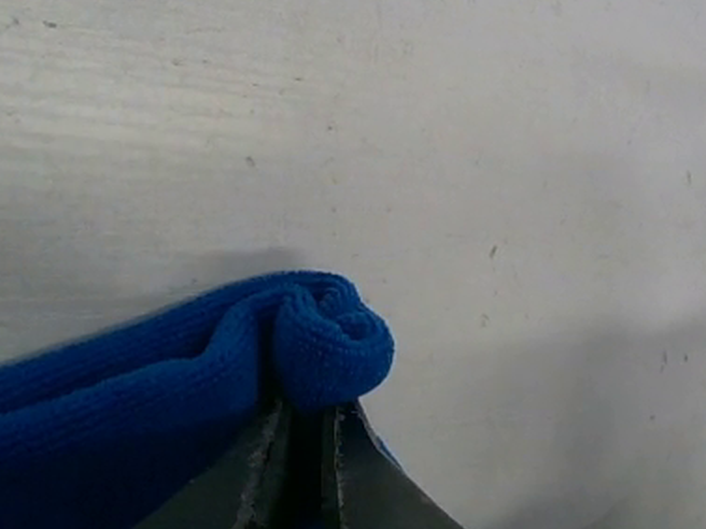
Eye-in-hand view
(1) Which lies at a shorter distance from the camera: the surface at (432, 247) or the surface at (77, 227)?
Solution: The surface at (77, 227)
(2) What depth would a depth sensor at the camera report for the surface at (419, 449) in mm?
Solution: 188 millimetres
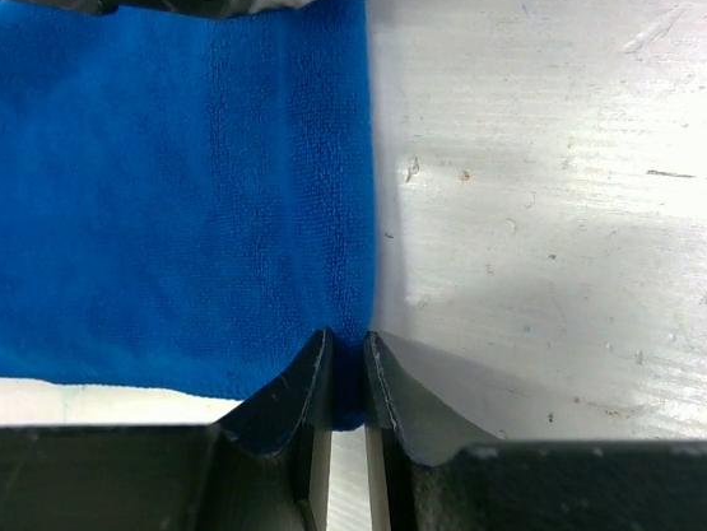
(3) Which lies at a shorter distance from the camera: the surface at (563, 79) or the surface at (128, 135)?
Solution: The surface at (563, 79)
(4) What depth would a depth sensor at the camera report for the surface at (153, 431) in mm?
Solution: 34 millimetres
